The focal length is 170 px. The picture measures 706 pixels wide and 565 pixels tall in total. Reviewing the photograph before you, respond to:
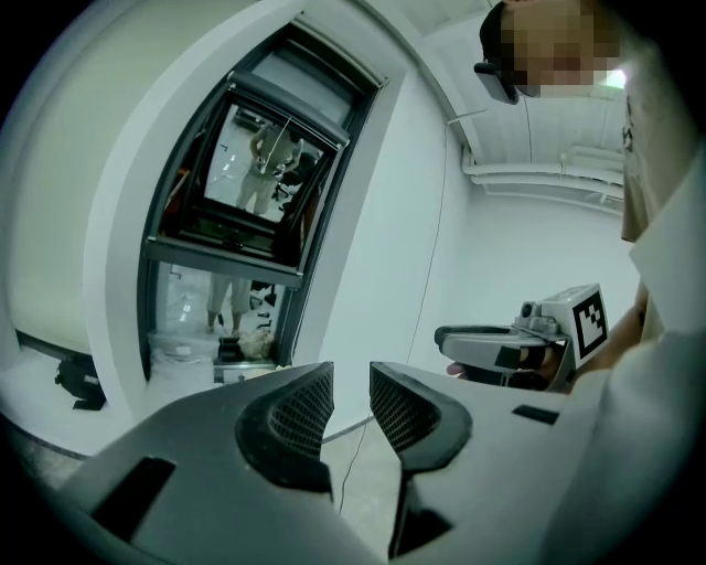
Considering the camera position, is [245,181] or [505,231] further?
[505,231]

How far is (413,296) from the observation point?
43.47 inches

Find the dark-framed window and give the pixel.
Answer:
(255,189)

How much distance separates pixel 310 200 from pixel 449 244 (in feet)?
3.988

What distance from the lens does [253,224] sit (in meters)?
1.173

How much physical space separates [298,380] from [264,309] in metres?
1.100

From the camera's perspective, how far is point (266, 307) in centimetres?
103.6

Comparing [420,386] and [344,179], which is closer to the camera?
[420,386]

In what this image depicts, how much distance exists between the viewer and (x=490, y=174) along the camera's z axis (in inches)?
48.56

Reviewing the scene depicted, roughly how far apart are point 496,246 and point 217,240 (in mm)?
2415

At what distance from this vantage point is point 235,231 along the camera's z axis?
3.400ft

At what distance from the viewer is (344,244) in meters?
0.734

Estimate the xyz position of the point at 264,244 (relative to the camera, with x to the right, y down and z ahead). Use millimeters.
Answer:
(-652, -277, 1126)

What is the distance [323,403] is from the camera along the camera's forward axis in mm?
102

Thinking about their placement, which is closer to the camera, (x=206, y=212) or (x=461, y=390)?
(x=461, y=390)

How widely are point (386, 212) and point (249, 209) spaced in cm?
103.1

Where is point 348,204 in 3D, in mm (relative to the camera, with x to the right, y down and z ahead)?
(-26, -381, 776)

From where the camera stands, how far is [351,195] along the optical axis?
771mm
